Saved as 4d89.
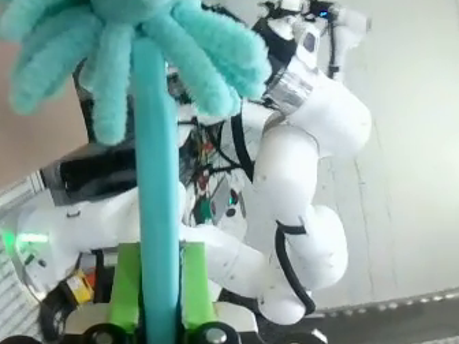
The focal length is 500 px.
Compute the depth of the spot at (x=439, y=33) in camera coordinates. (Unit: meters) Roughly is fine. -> The z-distance from the camera to the spot at (x=439, y=33) is 3.2m.
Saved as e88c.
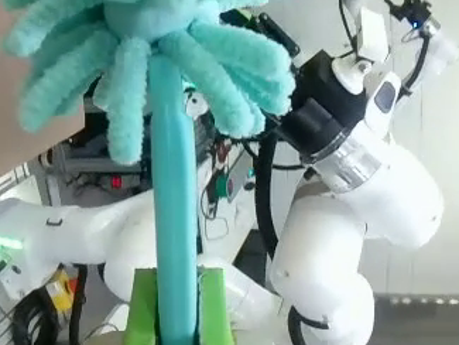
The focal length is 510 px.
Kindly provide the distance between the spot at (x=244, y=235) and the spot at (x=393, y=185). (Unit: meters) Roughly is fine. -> The spot at (x=393, y=185) lies at a distance from the spot at (x=244, y=235) of about 2.0m.
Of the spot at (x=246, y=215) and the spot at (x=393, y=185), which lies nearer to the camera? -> The nearer to the camera, of the spot at (x=246, y=215) and the spot at (x=393, y=185), is the spot at (x=393, y=185).
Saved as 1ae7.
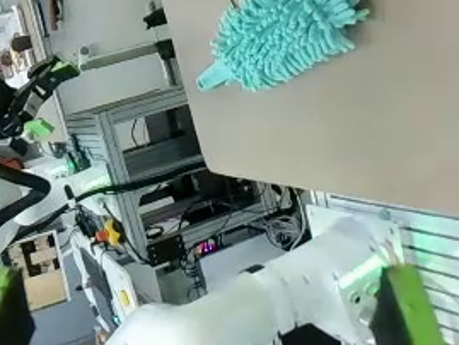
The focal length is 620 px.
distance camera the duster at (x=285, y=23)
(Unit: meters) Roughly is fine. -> The distance between the lens and the duster at (x=285, y=23) is 0.6m.
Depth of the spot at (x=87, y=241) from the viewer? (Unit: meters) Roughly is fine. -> From where the picture was taken, the spot at (x=87, y=241) is about 2.2m away.
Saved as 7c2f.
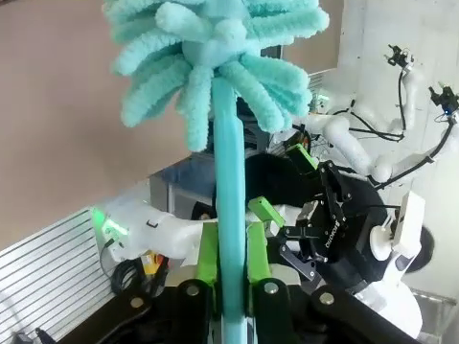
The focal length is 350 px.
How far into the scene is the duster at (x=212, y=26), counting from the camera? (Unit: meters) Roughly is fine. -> The distance from the camera to the duster at (x=212, y=26) comes out to 0.1m.
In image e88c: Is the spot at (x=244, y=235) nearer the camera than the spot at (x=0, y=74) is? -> Nope
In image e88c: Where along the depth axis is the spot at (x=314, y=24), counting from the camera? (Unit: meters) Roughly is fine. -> From where the picture was taken, the spot at (x=314, y=24) is about 3.3m away.
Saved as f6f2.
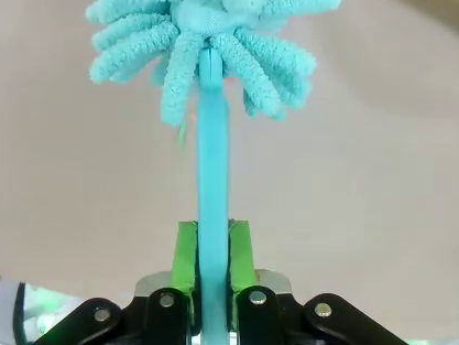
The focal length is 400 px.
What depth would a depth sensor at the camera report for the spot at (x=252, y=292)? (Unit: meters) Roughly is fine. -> The spot at (x=252, y=292) is at a depth of 0.1m.
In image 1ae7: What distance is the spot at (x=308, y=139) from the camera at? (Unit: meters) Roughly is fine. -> The depth of the spot at (x=308, y=139) is 0.8m.
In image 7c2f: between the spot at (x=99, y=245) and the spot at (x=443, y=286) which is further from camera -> Comparing the spot at (x=443, y=286) and the spot at (x=99, y=245), the more distant object is the spot at (x=443, y=286).
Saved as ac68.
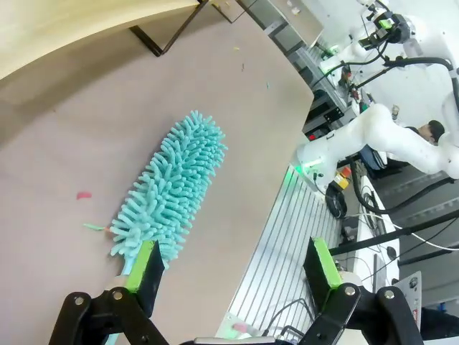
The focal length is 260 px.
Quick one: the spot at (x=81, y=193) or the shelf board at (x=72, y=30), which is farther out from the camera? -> For the shelf board at (x=72, y=30) versus the spot at (x=81, y=193), the deeper object is the spot at (x=81, y=193).
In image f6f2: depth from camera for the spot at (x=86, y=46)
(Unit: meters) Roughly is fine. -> The depth of the spot at (x=86, y=46) is 0.4m.
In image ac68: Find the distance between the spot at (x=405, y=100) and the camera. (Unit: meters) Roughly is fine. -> From the lens, the spot at (x=405, y=100) is about 2.9m away.
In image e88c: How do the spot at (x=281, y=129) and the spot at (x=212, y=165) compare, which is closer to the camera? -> Comparing the spot at (x=281, y=129) and the spot at (x=212, y=165), the smaller distance from the camera belongs to the spot at (x=281, y=129).
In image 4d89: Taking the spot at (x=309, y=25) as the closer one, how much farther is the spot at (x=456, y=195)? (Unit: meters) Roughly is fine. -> The spot at (x=456, y=195) is farther from the camera than the spot at (x=309, y=25) by 2.9m.
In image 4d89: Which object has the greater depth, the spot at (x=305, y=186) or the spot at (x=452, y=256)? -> Between the spot at (x=305, y=186) and the spot at (x=452, y=256), the greater distance from the camera belongs to the spot at (x=452, y=256).
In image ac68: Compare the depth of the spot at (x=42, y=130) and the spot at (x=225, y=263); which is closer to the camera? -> Depth-wise, of the spot at (x=42, y=130) and the spot at (x=225, y=263), the nearer is the spot at (x=42, y=130).
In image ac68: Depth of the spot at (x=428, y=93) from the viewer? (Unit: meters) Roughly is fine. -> The z-distance from the camera to the spot at (x=428, y=93) is 2.7m.
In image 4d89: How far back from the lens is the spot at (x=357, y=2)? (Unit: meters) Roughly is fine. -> Measured from the camera, the spot at (x=357, y=2) is 3.3m away.
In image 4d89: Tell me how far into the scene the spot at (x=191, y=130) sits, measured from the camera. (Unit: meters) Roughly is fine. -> Seen from the camera, the spot at (x=191, y=130) lies at a depth of 2.3m.
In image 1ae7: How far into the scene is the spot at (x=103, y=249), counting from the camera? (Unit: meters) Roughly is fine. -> By my estimate, the spot at (x=103, y=249) is 2.1m from the camera.
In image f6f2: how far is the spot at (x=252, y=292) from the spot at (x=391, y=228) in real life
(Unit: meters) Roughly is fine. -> The segment joining the spot at (x=391, y=228) and the spot at (x=252, y=292) has a length of 0.4m.
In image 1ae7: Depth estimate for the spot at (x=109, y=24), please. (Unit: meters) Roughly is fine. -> The distance between the lens and the spot at (x=109, y=24) is 3.8m.
